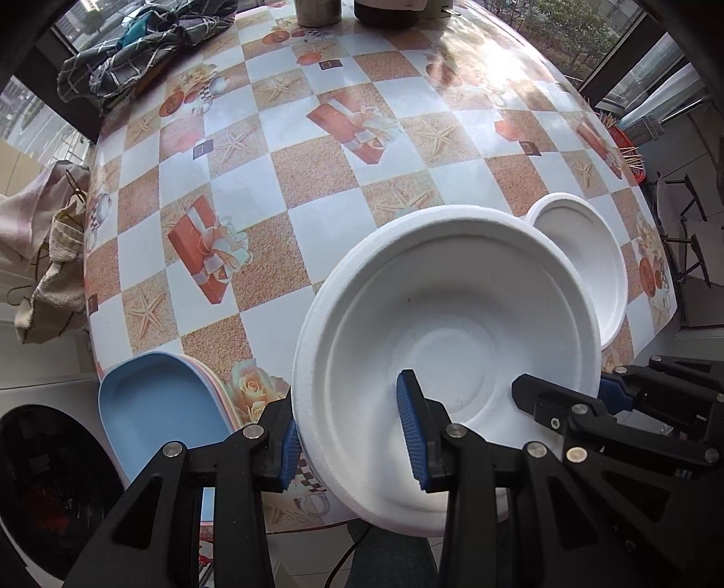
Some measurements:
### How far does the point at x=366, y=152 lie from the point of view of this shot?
That's 23.4 centimetres.

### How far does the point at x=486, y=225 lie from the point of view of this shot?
That's 10.1 centimetres.

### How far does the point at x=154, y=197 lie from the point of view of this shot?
That's 23.0 centimetres.

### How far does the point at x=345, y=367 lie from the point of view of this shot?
That's 11.0 centimetres.

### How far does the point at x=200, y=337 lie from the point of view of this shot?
That's 22.1 centimetres.

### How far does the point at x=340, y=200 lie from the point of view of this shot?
That's 23.0 centimetres.

